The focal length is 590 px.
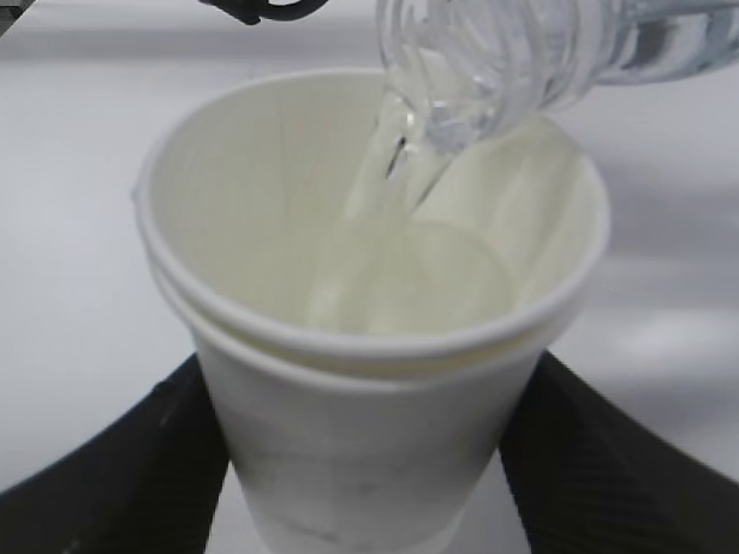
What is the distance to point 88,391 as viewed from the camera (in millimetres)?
217

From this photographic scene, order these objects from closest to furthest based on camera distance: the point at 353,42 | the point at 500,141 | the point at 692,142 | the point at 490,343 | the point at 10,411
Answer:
the point at 490,343 < the point at 500,141 < the point at 10,411 < the point at 692,142 < the point at 353,42

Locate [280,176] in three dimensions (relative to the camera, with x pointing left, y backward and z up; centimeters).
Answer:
(1.8, -11.7, 2.0)

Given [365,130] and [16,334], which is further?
[16,334]

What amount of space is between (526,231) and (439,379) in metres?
0.044

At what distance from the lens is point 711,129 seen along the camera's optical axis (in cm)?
33.4

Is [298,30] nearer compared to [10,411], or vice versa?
[10,411]

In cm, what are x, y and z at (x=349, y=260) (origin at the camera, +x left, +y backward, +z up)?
(0.5, -13.5, 0.4)

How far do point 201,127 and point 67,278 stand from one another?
0.194 meters

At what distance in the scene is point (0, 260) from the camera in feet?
0.886

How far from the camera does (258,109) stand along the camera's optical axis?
10.7 centimetres

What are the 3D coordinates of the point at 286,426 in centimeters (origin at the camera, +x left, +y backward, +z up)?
(1.1, -8.2, -2.0)

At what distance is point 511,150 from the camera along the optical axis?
0.350ft

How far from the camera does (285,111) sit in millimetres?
110

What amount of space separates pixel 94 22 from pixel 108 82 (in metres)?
0.121

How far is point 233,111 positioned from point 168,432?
2.13 inches

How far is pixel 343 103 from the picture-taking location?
11.4cm

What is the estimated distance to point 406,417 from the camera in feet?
0.251

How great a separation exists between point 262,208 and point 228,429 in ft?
0.141

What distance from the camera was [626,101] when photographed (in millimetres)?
359

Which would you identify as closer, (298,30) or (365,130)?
(365,130)

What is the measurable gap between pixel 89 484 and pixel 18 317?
0.203 metres

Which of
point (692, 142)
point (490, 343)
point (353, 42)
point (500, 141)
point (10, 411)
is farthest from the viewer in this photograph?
point (353, 42)
